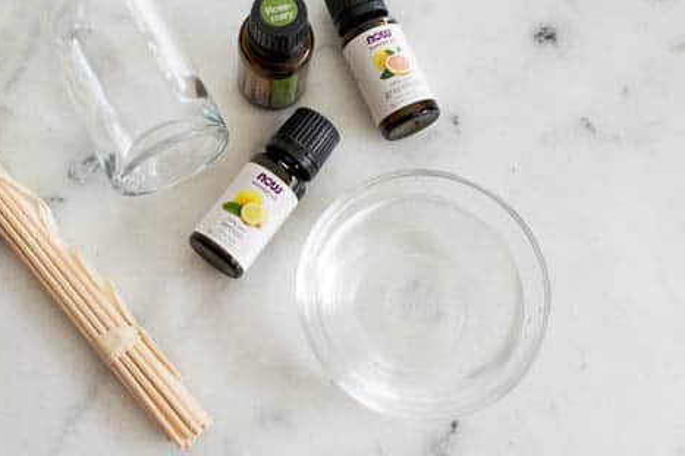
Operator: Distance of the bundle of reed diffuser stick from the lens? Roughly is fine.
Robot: The bundle of reed diffuser stick appears at a camera distance of 538 mm.
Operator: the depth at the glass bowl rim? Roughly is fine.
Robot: The glass bowl rim is at a depth of 545 mm.
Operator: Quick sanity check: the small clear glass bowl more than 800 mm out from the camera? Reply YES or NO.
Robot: NO.
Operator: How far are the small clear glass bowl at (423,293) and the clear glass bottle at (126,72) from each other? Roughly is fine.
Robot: Going straight from the small clear glass bowl at (423,293) to the clear glass bottle at (126,72) covers 134 mm.
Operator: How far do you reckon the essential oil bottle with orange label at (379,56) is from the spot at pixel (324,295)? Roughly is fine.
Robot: Taking depth into account, the essential oil bottle with orange label at (379,56) and the spot at pixel (324,295) are 89 mm apart.
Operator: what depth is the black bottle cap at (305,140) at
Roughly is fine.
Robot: The depth of the black bottle cap at (305,140) is 534 mm.
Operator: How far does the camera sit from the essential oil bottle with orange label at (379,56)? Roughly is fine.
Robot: The camera is separated from the essential oil bottle with orange label at (379,56) by 541 mm.
